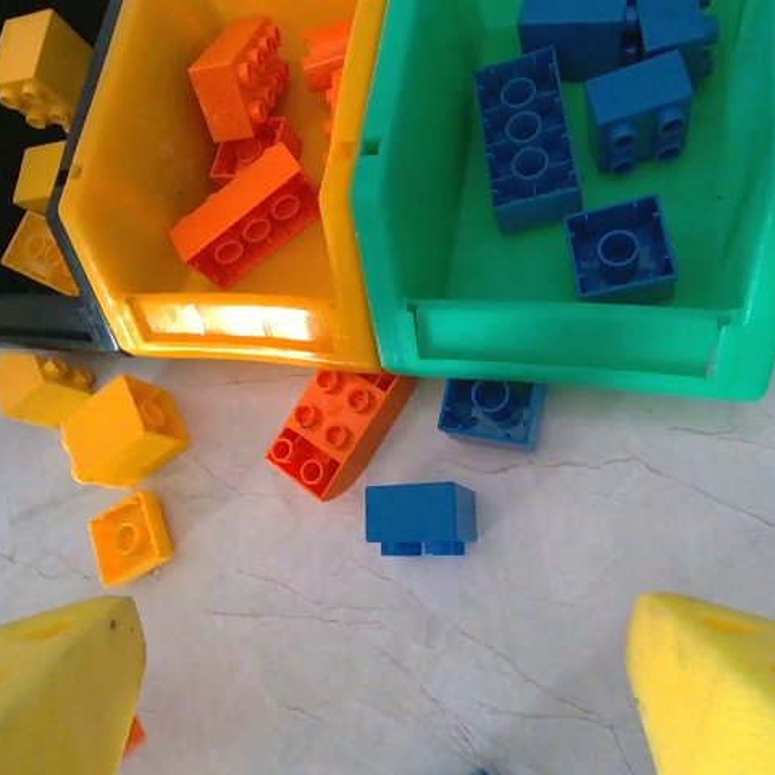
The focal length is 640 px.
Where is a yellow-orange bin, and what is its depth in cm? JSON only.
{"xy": [228, 315], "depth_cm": 24.2}
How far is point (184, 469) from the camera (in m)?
0.286
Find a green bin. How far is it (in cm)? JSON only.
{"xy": [559, 339], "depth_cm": 19.8}
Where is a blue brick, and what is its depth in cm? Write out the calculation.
Location: (493, 409)
Edges: (442, 401), (537, 418)
Size in pixels = √((537 − 442)² + (418 − 401)²) = 97 px
True size ≈ 3.3 cm
Depth = focal length × true size / size in pixels = 640 × 3.3 / 97 = 21.8 cm
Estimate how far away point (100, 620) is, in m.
0.081
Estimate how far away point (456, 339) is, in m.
0.210
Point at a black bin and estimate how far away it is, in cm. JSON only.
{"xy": [18, 317], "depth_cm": 29.8}
